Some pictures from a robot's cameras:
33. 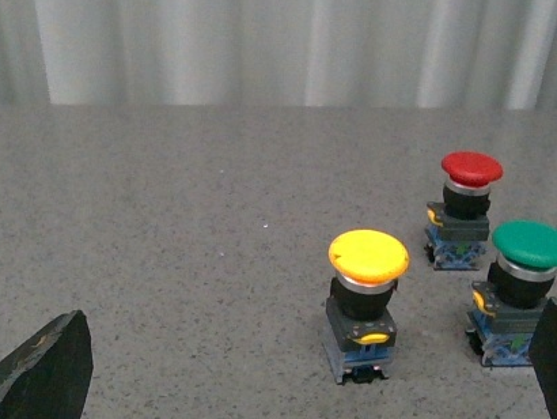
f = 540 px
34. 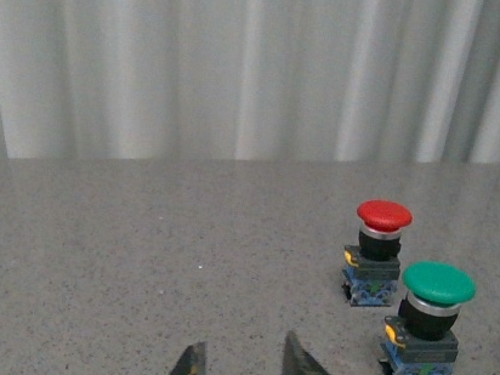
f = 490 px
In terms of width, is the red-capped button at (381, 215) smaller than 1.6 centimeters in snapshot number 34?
no
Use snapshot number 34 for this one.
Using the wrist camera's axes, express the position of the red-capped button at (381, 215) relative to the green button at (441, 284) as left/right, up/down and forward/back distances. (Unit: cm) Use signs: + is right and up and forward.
[-0.4, +4.4, +7.5]
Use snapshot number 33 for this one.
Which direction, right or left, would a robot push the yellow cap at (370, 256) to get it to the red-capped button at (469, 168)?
right
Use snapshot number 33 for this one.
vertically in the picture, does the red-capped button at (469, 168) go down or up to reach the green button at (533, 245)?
down
